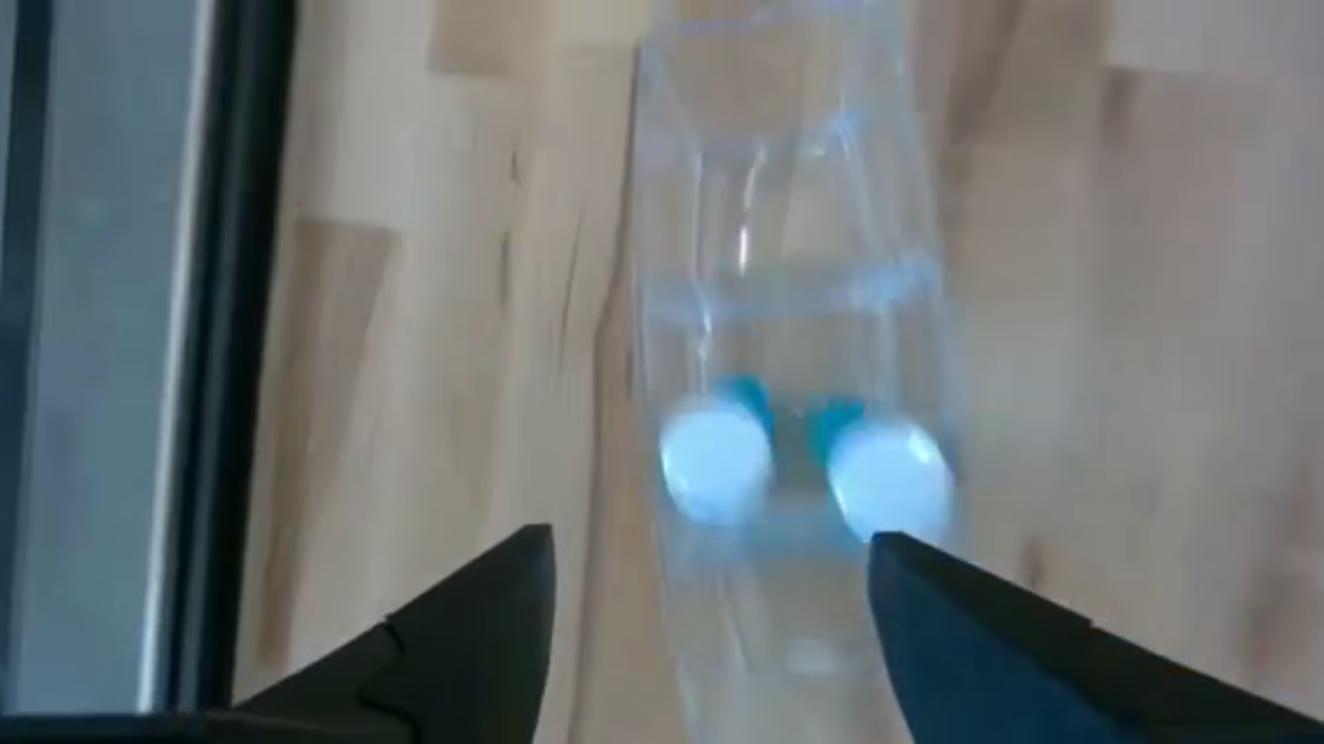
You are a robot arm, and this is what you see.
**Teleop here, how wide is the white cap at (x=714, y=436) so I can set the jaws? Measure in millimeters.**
28mm

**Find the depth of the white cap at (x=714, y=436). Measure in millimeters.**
190mm

